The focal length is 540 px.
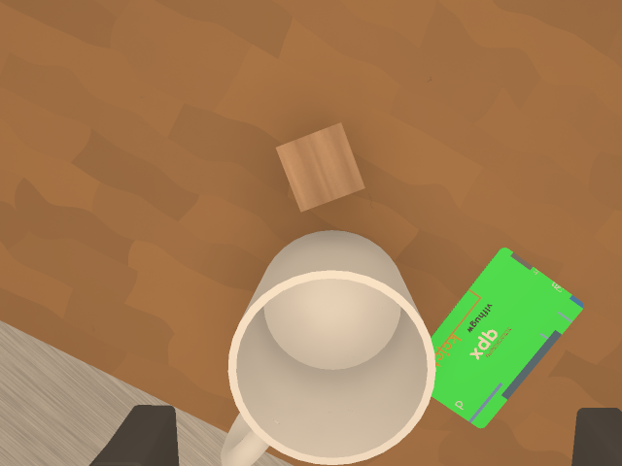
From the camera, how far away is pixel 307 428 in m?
0.22

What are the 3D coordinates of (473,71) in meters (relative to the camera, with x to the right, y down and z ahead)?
(0.078, -0.077, 0.254)

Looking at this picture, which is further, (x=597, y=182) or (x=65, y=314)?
(x=65, y=314)

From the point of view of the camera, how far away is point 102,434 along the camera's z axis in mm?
297

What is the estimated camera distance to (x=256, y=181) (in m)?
0.27

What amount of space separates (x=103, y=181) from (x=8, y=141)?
0.05 m

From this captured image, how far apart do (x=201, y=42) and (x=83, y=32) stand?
56mm

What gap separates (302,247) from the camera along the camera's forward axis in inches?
9.52

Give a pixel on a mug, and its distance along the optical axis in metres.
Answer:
(328,356), 0.278 metres

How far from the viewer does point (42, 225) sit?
277mm

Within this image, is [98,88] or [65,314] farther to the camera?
[65,314]

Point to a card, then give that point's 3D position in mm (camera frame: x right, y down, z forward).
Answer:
[498, 336], at (97, 54, 276)

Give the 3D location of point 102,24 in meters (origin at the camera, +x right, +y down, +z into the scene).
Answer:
(-0.098, -0.098, 0.258)

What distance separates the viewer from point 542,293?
0.889 feet

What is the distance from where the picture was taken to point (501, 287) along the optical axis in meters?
0.27

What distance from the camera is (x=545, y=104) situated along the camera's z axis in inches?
10.05

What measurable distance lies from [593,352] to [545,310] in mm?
36

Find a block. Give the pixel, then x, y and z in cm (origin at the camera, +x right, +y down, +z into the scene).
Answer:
[321, 167], at (0.5, -2.9, 23.5)

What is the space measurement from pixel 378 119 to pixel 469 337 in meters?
0.12
